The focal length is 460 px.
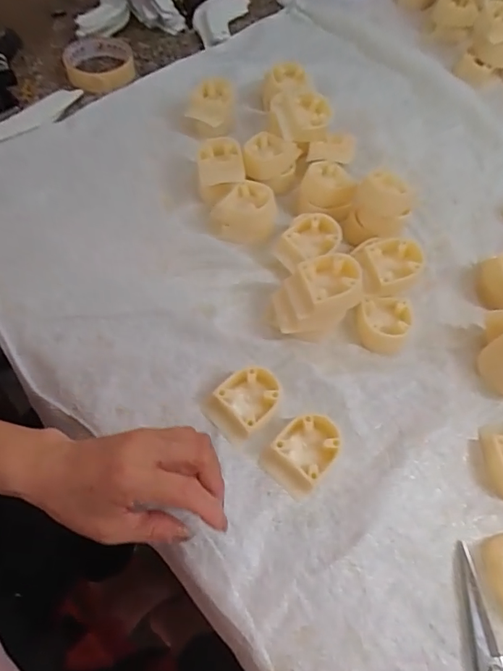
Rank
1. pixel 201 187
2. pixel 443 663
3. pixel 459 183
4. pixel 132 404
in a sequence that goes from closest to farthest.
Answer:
1. pixel 443 663
2. pixel 132 404
3. pixel 201 187
4. pixel 459 183

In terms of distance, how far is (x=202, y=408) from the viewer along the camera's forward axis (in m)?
0.380

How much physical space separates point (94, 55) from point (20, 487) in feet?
1.773

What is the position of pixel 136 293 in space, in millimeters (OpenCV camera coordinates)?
(-105, -39, 424)

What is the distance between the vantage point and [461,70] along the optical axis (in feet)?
2.114

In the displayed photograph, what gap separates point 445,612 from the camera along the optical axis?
31.8cm

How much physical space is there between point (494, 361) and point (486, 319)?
0.149 feet

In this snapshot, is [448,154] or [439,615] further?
[448,154]

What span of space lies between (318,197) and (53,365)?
1.002 ft

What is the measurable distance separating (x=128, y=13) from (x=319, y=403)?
59.5 centimetres

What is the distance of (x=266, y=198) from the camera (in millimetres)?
454

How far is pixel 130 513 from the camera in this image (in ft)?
0.978

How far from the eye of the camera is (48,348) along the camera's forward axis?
401mm

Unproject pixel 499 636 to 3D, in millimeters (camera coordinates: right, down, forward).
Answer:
(167, 202, 312)

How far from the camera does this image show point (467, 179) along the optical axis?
534mm

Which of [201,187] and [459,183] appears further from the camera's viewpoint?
[459,183]

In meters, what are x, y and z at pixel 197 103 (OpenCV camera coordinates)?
(-0.061, -0.263, 0.526)

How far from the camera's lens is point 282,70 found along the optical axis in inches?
21.86

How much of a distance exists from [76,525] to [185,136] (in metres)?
0.414

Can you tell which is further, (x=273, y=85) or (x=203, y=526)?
(x=273, y=85)

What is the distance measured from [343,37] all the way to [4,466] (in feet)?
2.299

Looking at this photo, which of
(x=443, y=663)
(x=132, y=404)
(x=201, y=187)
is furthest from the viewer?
(x=201, y=187)

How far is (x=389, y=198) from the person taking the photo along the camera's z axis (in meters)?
0.441
